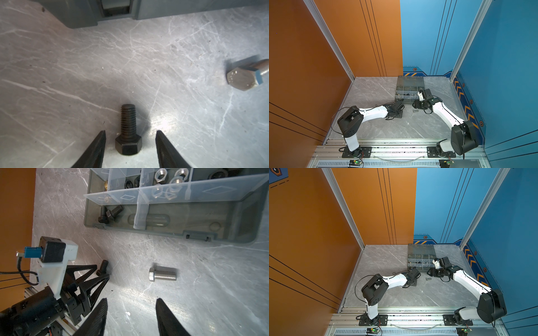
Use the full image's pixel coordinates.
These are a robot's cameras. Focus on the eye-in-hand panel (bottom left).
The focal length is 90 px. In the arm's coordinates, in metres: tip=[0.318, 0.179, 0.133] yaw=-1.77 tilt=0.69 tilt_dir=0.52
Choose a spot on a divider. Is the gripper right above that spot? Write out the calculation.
Divider: pixel (189, 189)
Where the gripper would land: (155, 279)
Error right in the image ≈ 0.058 m
Error up in the image ≈ 0.132 m
Image right, in the arm's axes = (cos(yaw), sin(yaw)) = (cos(-1.77), sin(-1.77)) = (-0.198, -0.980)
Image up, in the arm's axes = (-sin(yaw), cos(yaw)) = (0.980, -0.198)
Move = error right · image right + error up · image up = 0.058 · (-0.198, -0.980) + 0.132 · (0.980, -0.198) = (0.118, -0.083) m
Target = tip + move = (0.318, 0.179) + (0.118, -0.083) = (0.436, 0.096) m
Length of the move = √(0.118² + (-0.083)²) = 0.144 m
Lined up (within 0.02 m)? 0.144 ≥ 0.02, so no
